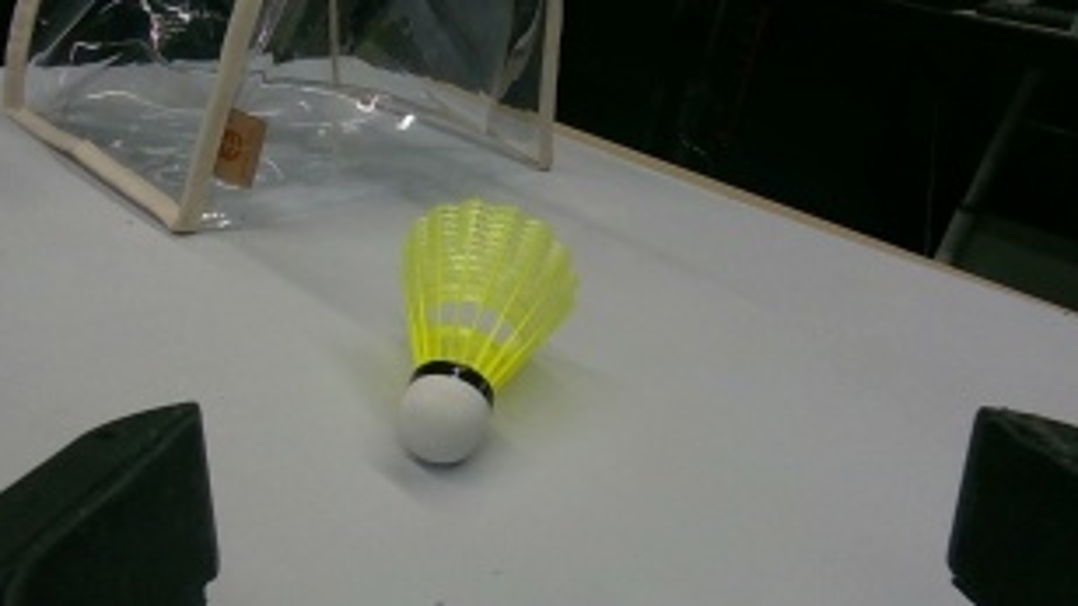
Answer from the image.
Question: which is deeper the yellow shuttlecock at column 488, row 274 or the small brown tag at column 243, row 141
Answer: I'd go with the small brown tag.

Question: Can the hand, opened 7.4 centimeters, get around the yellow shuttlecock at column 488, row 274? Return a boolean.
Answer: true

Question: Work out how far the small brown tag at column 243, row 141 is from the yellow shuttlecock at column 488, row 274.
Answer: Straight line: 6.5 inches.

